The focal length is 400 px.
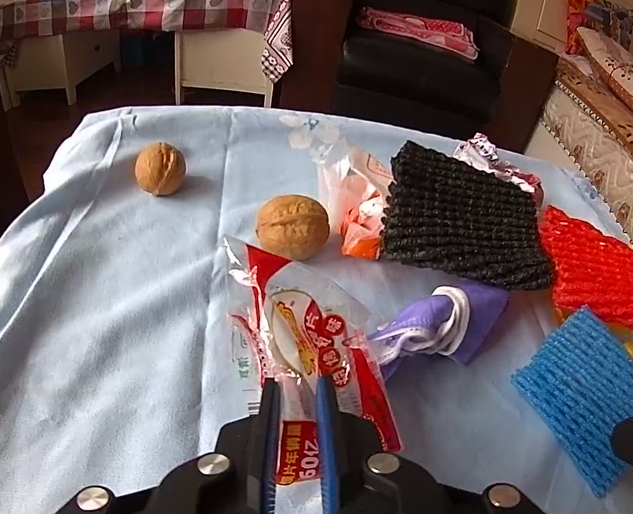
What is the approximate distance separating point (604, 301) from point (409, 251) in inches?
4.19

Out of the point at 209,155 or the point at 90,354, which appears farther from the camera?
the point at 209,155

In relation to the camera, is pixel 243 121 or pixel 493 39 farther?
pixel 493 39

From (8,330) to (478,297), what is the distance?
0.23 m

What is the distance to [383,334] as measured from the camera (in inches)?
6.13

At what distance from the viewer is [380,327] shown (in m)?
0.16

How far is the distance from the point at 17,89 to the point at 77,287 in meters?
1.87

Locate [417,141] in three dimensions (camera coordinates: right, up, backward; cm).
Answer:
(8.9, 10.2, -32.9)

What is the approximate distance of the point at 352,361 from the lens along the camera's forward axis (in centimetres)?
13.8

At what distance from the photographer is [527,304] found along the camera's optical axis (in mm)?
229

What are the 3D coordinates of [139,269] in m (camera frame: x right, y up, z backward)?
(-0.094, -0.005, -0.196)

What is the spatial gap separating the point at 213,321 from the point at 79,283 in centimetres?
7.7

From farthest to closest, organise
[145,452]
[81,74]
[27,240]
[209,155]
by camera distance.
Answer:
[81,74] → [209,155] → [27,240] → [145,452]

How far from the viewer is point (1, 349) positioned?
0.14 m

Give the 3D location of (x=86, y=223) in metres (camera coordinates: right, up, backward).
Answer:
(-0.139, 0.023, -0.210)

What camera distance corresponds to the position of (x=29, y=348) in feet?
0.48

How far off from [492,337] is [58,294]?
0.24 metres

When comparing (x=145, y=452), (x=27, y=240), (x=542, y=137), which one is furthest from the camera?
(x=542, y=137)

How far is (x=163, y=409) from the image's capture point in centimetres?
14.6

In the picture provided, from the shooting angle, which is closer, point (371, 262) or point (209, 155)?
point (371, 262)

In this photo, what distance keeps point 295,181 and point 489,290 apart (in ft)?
0.50

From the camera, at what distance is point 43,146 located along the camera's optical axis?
3.769 feet

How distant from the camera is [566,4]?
127.4 cm
